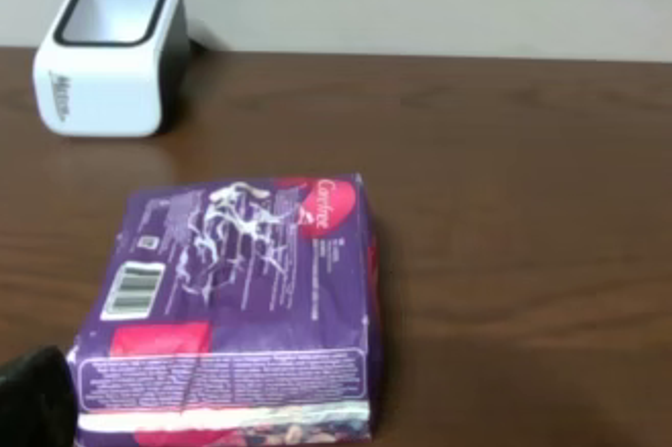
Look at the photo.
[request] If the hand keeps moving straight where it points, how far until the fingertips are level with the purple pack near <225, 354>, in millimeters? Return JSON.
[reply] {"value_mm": 118}
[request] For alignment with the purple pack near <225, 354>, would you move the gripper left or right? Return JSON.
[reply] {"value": "left"}
